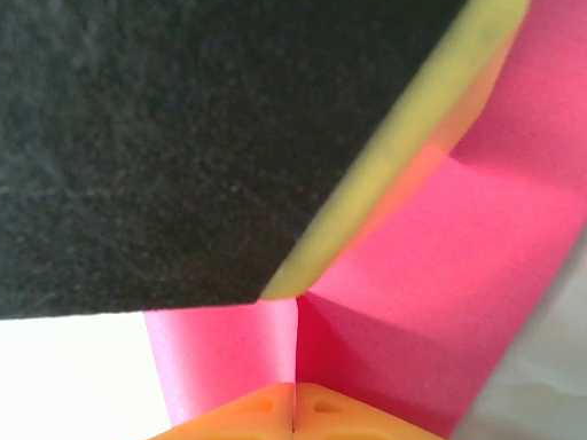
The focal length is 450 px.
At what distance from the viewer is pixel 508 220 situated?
7.6cm

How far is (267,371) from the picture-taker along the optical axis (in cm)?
9.8

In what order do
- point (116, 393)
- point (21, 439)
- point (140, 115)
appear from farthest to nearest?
1. point (21, 439)
2. point (116, 393)
3. point (140, 115)

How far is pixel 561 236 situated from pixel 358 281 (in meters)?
0.04

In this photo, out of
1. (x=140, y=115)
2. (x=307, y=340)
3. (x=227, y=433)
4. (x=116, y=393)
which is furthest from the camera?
(x=116, y=393)

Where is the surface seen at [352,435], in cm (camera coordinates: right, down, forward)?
(0.9, 3.4, 6.9)

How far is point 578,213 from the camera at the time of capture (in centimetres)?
7.1

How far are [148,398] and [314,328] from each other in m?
0.06

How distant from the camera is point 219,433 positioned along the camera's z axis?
6.9 cm

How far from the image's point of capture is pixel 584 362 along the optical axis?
0.07 m

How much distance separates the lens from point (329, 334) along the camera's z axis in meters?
0.09

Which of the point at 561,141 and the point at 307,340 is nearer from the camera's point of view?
the point at 561,141

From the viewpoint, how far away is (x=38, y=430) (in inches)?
5.81

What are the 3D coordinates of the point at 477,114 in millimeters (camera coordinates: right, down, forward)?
(30, -17, 74)

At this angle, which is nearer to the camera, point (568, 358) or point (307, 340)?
point (568, 358)

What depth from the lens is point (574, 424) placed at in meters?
0.07

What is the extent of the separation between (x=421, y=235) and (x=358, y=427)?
1.37 inches

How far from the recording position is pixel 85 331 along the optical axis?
0.446 feet

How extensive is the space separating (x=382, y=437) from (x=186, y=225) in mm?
50

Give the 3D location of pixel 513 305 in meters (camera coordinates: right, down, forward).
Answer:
(0.038, 0.015, 0.076)

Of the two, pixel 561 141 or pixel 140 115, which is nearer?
pixel 140 115

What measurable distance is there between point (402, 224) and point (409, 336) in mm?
21
